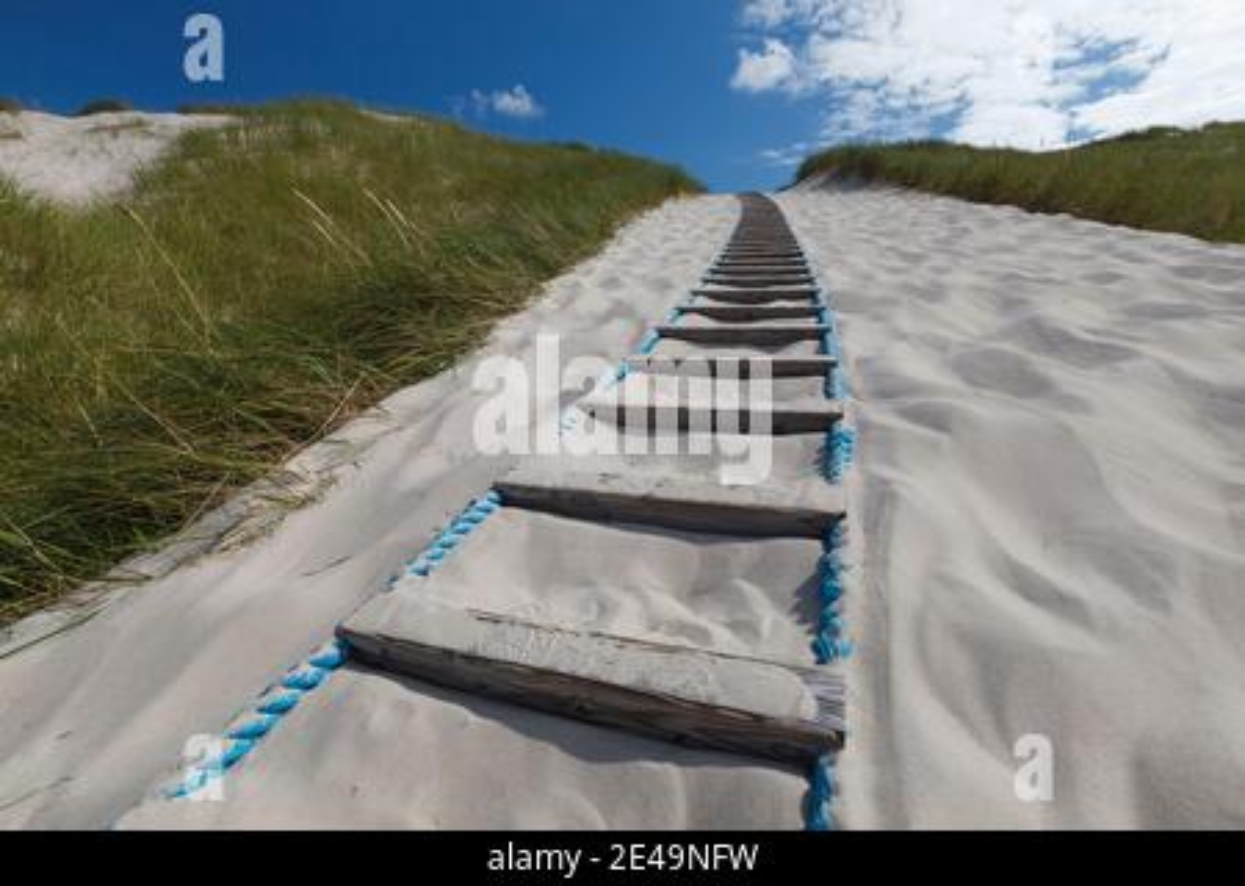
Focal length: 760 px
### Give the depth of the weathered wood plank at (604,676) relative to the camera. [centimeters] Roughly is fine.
The weathered wood plank at (604,676) sits about 140 centimeters away.

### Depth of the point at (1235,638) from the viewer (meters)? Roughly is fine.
1.47 meters, roughly.

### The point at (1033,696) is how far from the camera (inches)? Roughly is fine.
It's 55 inches away.

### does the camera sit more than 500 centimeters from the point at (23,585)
no

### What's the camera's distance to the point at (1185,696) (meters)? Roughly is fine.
Estimated at 1.36 meters.

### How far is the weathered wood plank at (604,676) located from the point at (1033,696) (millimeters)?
794 millimeters

